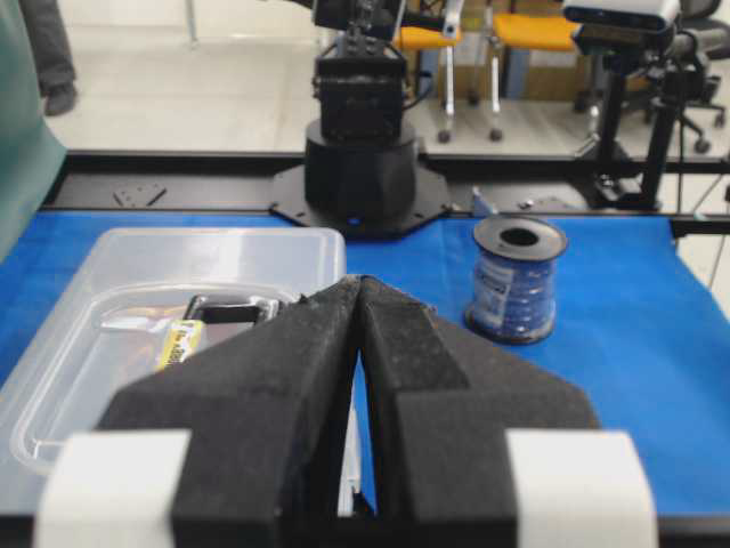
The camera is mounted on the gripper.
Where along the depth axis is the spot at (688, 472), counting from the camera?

approx. 8.8 centimetres

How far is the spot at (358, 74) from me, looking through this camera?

approx. 73.8 centimetres

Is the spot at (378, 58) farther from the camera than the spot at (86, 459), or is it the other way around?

the spot at (378, 58)

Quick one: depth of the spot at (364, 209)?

approx. 79.5 centimetres

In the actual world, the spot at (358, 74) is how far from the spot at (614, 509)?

approx. 69.1 centimetres

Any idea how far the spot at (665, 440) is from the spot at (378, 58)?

approx. 68.0 centimetres

